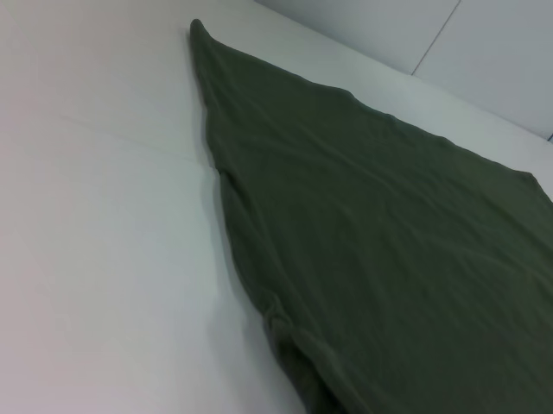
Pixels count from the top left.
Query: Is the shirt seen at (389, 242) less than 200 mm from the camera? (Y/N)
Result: N
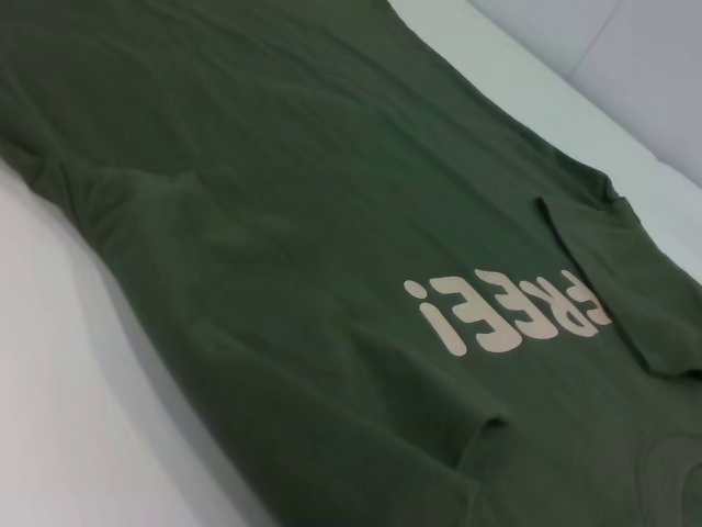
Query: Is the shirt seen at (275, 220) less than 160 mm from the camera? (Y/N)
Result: N
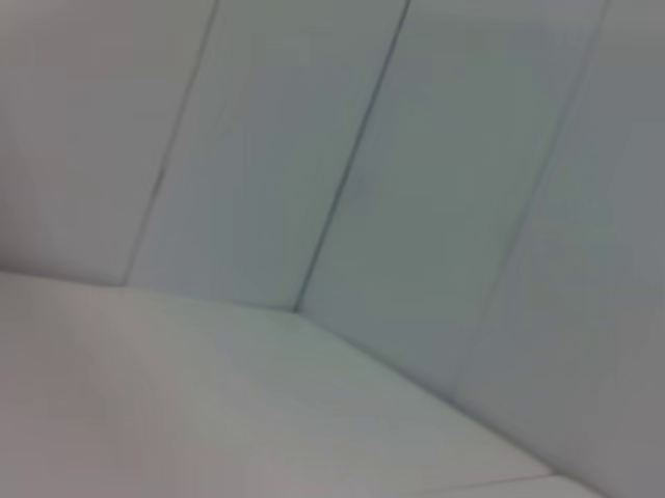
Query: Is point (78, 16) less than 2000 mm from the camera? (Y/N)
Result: Y
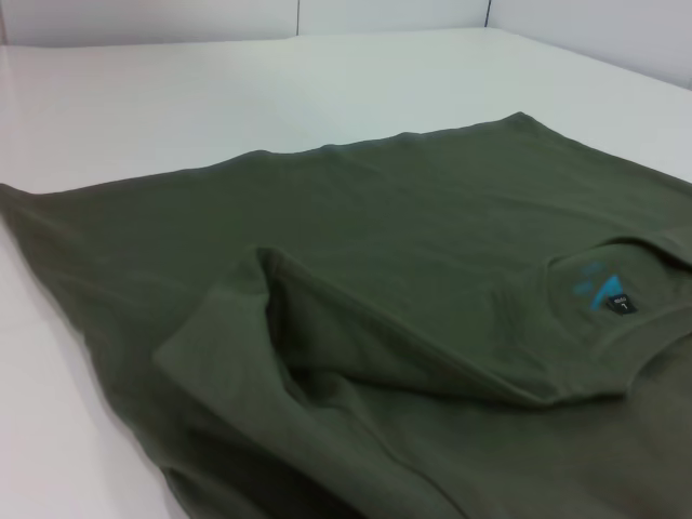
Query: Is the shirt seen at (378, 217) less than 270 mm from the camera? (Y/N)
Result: N
